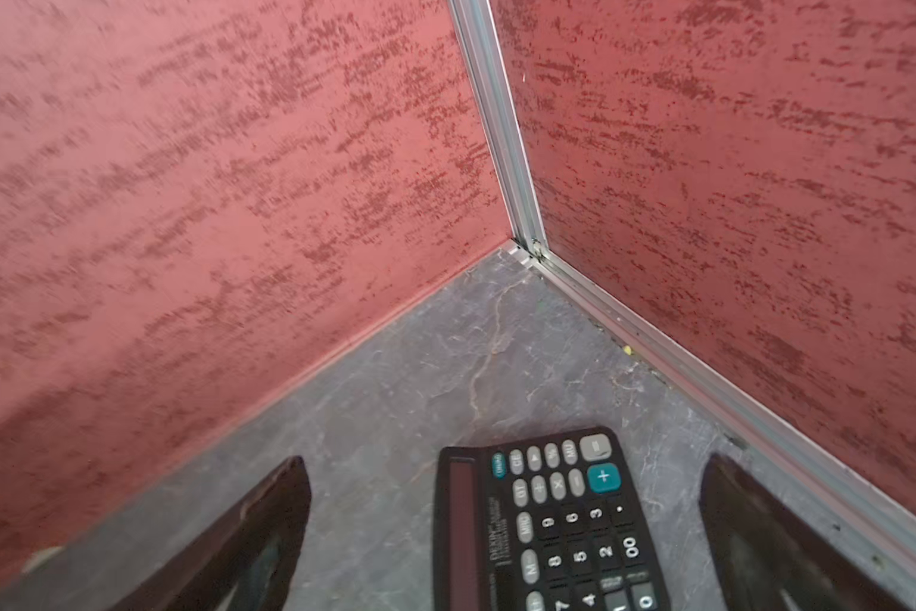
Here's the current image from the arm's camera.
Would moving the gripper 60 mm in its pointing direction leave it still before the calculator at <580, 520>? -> yes
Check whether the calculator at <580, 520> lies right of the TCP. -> yes
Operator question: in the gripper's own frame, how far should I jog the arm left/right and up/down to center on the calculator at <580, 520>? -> right: 55 mm, then down: 192 mm
